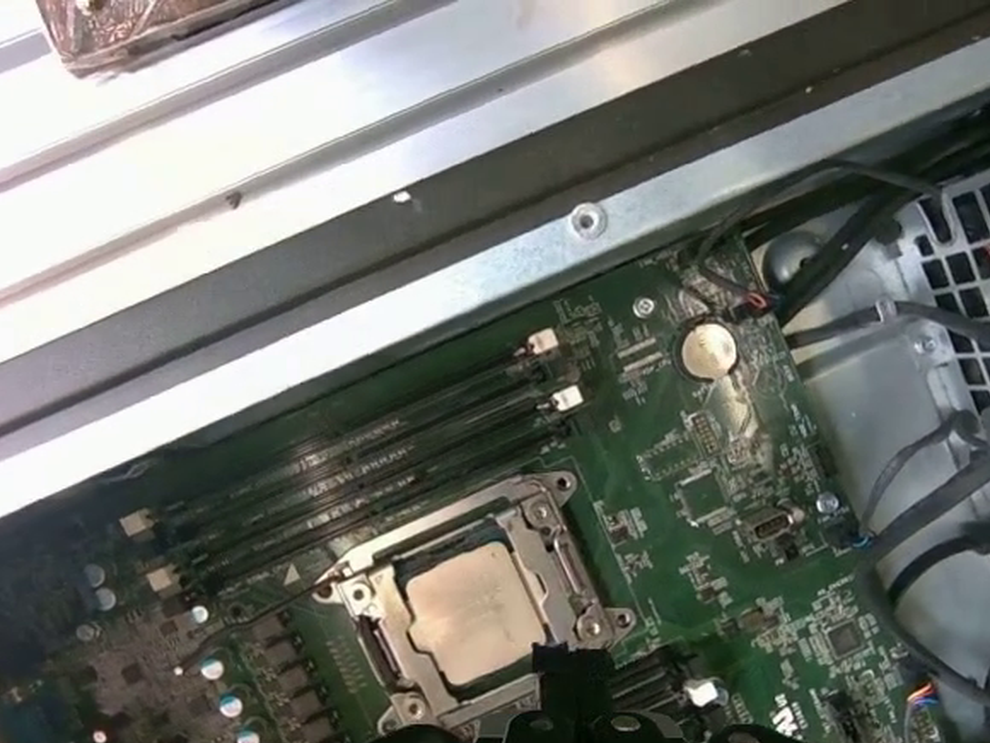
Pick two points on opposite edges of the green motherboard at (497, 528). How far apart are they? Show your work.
Real size ≈ 30.9 cm
Edges: (3, 555), (847, 509)
Size in pixels = √((847 − 3)² + (555 − 509)²) = 845 px
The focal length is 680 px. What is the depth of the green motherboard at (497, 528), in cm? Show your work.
Depth = focal length × real size / size in pixels = 680 × 30.9 / 845 = 24.9 cm
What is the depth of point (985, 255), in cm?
22.7
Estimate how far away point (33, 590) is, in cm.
23.9
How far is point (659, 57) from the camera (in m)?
0.26
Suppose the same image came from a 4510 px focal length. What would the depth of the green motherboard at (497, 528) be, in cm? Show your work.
Depth = focal length × real size / size in pixels = 4510 × 30.9 / 845 = 164.9 cm
